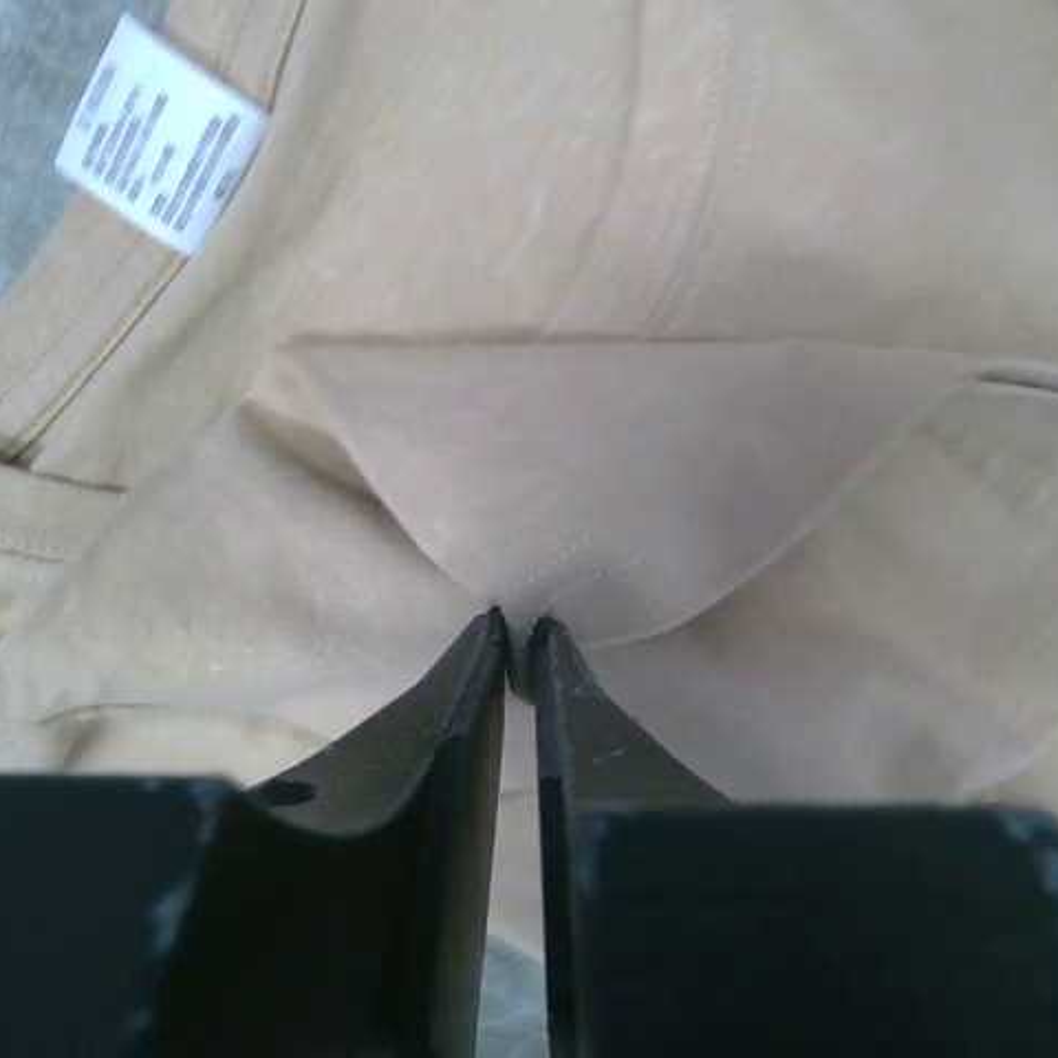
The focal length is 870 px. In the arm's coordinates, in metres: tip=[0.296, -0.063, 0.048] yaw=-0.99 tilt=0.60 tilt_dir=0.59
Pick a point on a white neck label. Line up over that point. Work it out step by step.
White neck label: at (164, 137)
Spot straight below the gripper: (524, 606)
Gap right in the image: about -0.069 m
Gap up in the image: about 0.086 m
Image right, in the arm's axes = (cos(yaw), sin(yaw)) = (cos(-0.99), sin(-0.99)) = (0.549, -0.836)
Image up, in the arm's axes = (-sin(yaw), cos(yaw)) = (0.836, 0.549)
Move = gap right * image right + gap up * image up = -0.069 * (0.549, -0.836) + 0.086 * (0.836, 0.549) = (0.034, 0.105) m
Target = tip + move = (0.296, -0.063) + (0.034, 0.105) = (0.330, 0.042) m
Length of the move = sqrt(0.034^2 + 0.105^2) = 0.110 m
Lined up to begin with (within 0.02 m)? 0.110 >= 0.02, so no
